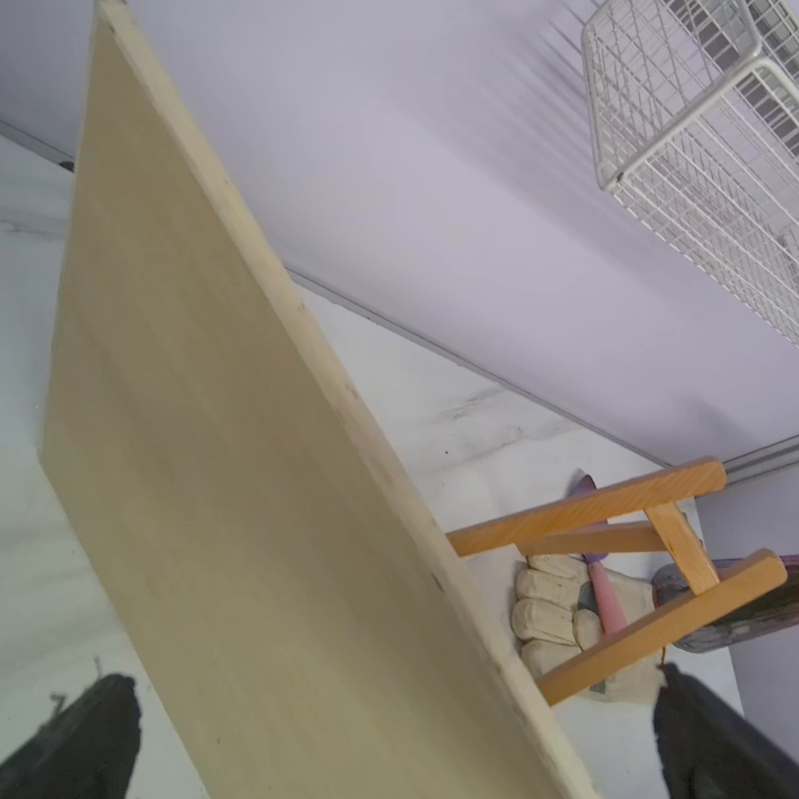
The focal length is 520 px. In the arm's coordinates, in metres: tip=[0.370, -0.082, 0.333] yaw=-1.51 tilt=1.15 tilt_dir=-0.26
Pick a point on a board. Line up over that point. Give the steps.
Board: at (380, 750)
Going straight down, the gripper lands at: (106, 751)
Offset right in the image ≈ 0.040 m
Offset up in the image ≈ -0.004 m
Image right, in the arm's axes = (cos(yaw), sin(yaw)) = (cos(-1.51), sin(-1.51)) = (0.061, -0.998)
Image up, in the arm's axes = (-sin(yaw), cos(yaw)) = (0.998, 0.061)
Move = offset right × image right + offset up × image up = 0.040 × (0.061, -0.998) + (-0.004) × (0.998, 0.061) = (-0.002, -0.040) m
Target = tip + move = (0.370, -0.082) + (-0.002, -0.040) = (0.368, -0.122) m
Distance to move = √((-0.002)² + (-0.040)²) = 0.040 m
Lined up before the move (within 0.02 m)? 0.040 ≥ 0.02, so no
